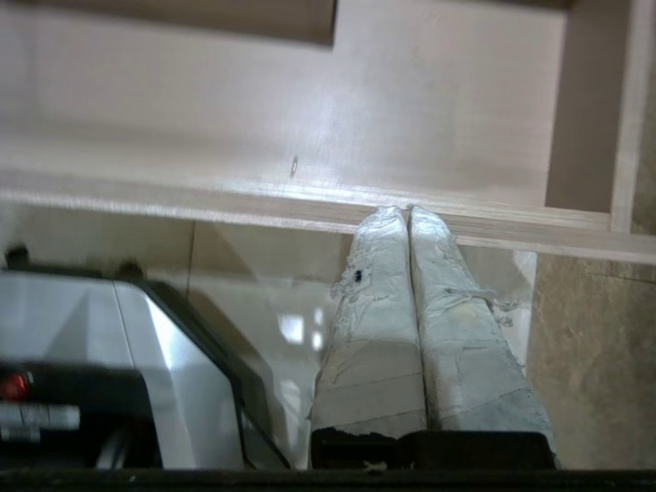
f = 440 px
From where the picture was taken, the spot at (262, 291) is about 72.9 cm away.
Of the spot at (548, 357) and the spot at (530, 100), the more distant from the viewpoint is the spot at (548, 357).
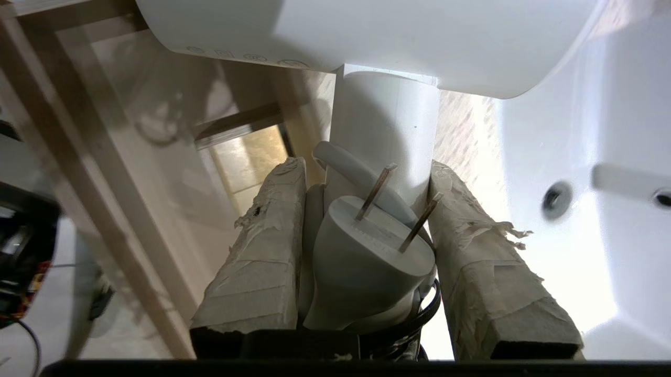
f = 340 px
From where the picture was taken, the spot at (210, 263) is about 83.8 cm away.
